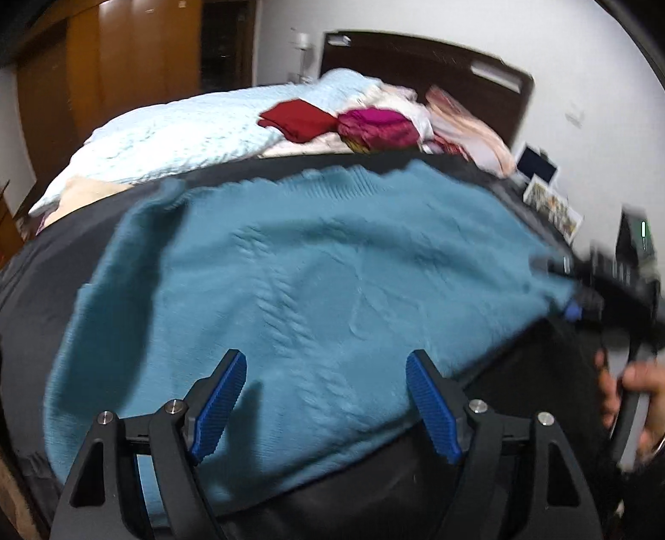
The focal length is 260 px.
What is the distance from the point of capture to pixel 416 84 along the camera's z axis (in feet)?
4.227

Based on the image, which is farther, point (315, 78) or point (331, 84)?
point (315, 78)

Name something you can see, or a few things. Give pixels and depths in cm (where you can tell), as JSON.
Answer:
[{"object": "red garment", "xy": [296, 119], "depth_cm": 88.8}, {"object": "magenta garment", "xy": [377, 128], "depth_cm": 84.7}, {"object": "pale blue blanket", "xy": [173, 138], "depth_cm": 78.7}, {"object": "teal knit sweater", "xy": [313, 283], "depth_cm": 18.7}, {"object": "black sheet", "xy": [28, 292]}]

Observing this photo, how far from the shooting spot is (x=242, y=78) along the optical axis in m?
2.864

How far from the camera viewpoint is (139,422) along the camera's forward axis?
59 mm

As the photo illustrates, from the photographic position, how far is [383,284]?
0.192 meters

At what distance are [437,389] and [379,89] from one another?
5.215 ft

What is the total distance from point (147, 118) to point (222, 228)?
1416mm

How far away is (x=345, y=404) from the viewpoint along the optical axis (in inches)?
4.79

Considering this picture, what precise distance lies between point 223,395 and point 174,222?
178 millimetres

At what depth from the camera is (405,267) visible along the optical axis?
202mm

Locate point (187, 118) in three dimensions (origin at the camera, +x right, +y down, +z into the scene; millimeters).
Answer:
(-699, -759, 979)

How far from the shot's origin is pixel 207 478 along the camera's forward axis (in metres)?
0.088

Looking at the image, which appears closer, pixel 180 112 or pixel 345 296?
pixel 345 296

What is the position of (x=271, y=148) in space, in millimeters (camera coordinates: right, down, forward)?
(-209, -428, 832)

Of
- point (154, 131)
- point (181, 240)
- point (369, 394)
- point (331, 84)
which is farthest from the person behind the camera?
point (331, 84)

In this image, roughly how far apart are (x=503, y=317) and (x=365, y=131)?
882mm

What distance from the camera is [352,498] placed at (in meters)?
0.104
